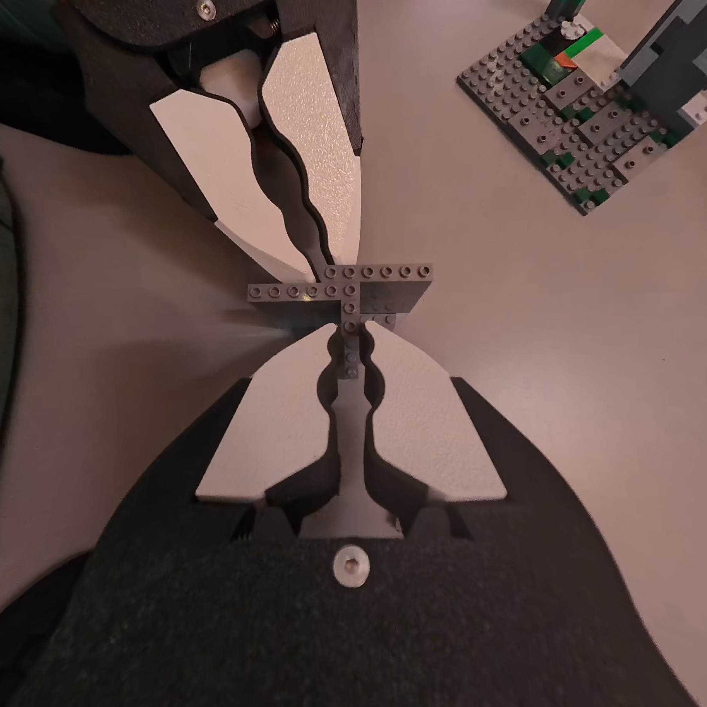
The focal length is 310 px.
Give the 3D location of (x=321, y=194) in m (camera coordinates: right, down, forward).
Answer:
(-0.013, -0.065, 0.126)

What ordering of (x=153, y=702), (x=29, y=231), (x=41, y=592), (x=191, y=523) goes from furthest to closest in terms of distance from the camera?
1. (x=29, y=231)
2. (x=41, y=592)
3. (x=191, y=523)
4. (x=153, y=702)

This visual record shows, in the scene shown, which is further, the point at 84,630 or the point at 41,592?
the point at 41,592

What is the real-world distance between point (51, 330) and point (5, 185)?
0.11m

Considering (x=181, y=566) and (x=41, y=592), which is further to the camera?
(x=41, y=592)

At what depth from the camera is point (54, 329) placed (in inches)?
7.58

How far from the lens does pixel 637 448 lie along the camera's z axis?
18.6 cm

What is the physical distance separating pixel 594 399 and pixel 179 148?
24.5cm

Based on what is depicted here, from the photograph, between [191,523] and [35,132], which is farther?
[35,132]

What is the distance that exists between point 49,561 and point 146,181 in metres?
0.23

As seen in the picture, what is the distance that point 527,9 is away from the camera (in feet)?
0.72

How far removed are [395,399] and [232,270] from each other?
0.16 m

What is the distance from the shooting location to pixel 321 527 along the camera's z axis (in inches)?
7.12

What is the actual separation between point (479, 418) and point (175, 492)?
73mm

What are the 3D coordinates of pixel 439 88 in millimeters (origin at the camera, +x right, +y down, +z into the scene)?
(60, -184, 212)

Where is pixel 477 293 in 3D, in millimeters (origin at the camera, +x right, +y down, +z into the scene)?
(79, -38, 197)

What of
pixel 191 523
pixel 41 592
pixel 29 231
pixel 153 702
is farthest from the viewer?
pixel 29 231

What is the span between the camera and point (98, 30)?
0.315 ft

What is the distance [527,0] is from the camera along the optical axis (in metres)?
0.22

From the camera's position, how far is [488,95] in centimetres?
20.6

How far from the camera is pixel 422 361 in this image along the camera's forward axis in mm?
103

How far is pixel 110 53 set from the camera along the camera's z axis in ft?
0.32

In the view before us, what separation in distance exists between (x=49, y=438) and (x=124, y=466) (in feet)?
0.16
